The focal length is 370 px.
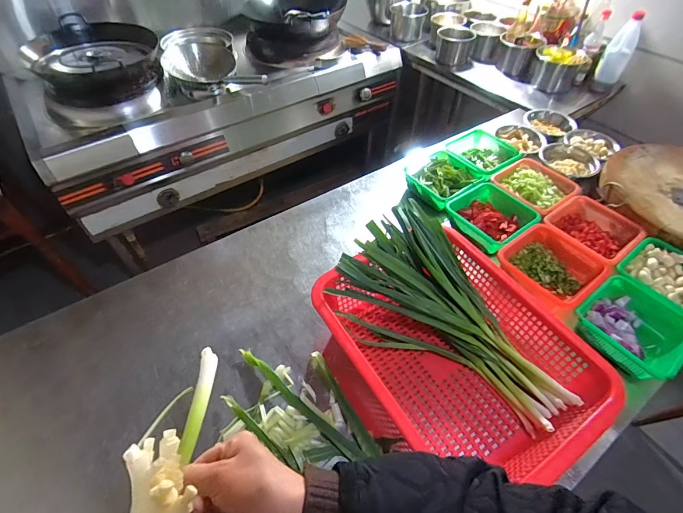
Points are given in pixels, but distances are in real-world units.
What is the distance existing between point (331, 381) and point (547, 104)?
136.2 centimetres

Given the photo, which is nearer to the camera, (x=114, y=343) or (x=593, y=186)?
(x=114, y=343)

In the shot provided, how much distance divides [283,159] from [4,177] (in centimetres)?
117.0

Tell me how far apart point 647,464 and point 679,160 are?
969 millimetres

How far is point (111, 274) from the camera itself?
175.2 cm

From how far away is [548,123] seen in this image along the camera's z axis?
1.154 m

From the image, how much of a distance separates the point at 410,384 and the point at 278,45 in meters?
1.535

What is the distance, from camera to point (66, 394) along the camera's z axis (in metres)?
0.632

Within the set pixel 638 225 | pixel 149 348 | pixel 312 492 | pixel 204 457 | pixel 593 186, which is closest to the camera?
pixel 312 492

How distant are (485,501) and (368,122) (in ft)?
5.933

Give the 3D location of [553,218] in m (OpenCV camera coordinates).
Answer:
(0.522, -0.094, 0.901)

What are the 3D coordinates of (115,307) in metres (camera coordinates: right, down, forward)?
(-0.456, 0.102, 0.735)

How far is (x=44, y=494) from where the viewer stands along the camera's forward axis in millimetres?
534

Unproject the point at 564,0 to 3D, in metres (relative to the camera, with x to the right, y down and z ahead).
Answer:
(0.842, -0.968, 1.380)

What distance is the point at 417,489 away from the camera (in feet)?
0.921

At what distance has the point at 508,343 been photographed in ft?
2.190

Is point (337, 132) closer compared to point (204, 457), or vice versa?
point (204, 457)

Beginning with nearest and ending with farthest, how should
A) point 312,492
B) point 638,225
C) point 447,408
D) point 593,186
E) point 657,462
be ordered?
point 312,492 < point 447,408 < point 638,225 < point 593,186 < point 657,462

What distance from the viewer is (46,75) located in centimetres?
123.4

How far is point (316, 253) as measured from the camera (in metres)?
0.854

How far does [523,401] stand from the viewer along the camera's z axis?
60.5cm

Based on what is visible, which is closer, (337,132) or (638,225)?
(638,225)

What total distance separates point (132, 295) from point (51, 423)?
0.831 feet
